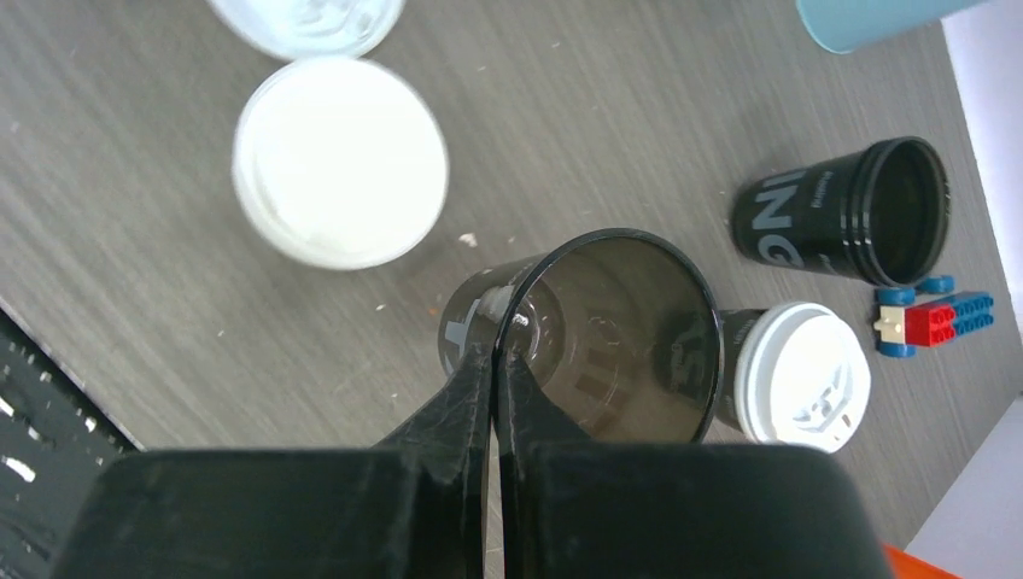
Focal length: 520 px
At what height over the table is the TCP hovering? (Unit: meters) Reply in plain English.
The tool tip's height over the table is 0.148 m.
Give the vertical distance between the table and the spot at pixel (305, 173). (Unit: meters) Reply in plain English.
Relative to the table, the height of the spot at pixel (305, 173) is 0.035 m.
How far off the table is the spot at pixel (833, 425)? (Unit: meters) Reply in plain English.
Measured up from the table, the spot at pixel (833, 425) is at 0.105 m.
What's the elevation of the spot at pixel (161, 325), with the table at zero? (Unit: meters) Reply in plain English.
Measured up from the table, the spot at pixel (161, 325) is at 0.000 m.
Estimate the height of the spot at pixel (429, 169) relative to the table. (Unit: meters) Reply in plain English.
The spot at pixel (429, 169) is 0.037 m above the table.
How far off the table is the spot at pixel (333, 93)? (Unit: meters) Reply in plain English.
Measured up from the table, the spot at pixel (333, 93) is at 0.037 m.
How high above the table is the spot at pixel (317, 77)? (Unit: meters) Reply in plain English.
Relative to the table, the height of the spot at pixel (317, 77) is 0.038 m.
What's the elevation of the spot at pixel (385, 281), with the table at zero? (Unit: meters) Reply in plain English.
Relative to the table, the height of the spot at pixel (385, 281) is 0.000 m.
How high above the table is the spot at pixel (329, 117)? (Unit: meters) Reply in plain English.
Relative to the table, the height of the spot at pixel (329, 117) is 0.036 m.
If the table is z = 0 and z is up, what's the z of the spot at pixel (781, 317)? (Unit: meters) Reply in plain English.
The spot at pixel (781, 317) is 0.094 m above the table.
